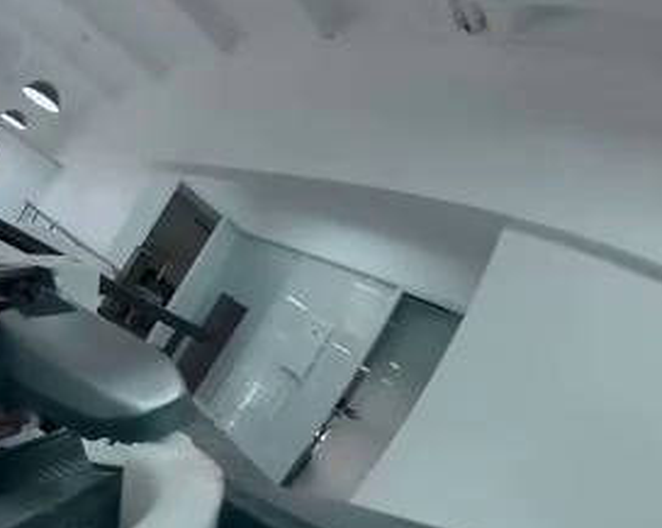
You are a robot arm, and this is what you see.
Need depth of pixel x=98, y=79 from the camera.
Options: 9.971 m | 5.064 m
5.064 m

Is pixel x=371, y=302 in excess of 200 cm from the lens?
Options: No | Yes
Yes

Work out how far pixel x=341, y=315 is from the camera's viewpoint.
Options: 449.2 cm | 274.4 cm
449.2 cm

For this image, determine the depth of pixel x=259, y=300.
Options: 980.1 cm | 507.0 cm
507.0 cm

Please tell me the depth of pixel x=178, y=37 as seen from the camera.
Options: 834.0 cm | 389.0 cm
389.0 cm

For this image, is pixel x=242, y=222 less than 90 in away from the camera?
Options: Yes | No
No

